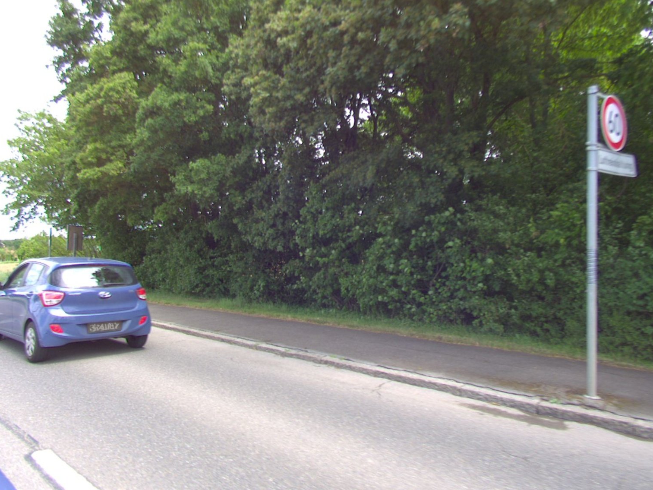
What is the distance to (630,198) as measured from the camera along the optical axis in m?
7.80

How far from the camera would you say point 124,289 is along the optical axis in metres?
5.41

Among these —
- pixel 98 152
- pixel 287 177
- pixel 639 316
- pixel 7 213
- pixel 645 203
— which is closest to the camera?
pixel 639 316

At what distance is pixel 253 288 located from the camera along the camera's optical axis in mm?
14101

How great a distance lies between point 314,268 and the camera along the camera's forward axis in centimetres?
1254

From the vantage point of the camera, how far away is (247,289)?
13826 millimetres

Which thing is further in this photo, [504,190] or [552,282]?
[504,190]

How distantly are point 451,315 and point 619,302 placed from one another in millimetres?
3026

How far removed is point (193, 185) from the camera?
487 inches

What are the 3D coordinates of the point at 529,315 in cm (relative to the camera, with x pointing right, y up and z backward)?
(377, -127, -810)

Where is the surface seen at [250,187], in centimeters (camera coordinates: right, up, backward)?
(-225, 165, -1258)

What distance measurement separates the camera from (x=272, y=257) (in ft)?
45.6

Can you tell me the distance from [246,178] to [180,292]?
22.6 ft

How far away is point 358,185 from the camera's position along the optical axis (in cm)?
863

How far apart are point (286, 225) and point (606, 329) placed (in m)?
7.36

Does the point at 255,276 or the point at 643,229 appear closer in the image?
the point at 643,229

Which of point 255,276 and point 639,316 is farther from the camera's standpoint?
point 255,276

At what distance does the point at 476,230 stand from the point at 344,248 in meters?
3.00

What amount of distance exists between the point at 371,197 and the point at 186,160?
21.4 ft

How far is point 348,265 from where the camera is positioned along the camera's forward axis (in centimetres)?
1045

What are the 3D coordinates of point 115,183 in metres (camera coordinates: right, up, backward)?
(-6.86, 1.94, -13.86)

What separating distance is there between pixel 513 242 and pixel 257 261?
8.53 meters

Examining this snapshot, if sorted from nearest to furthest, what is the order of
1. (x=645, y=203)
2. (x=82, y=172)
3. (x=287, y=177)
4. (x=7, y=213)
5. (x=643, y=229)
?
(x=643, y=229) < (x=645, y=203) < (x=287, y=177) < (x=82, y=172) < (x=7, y=213)
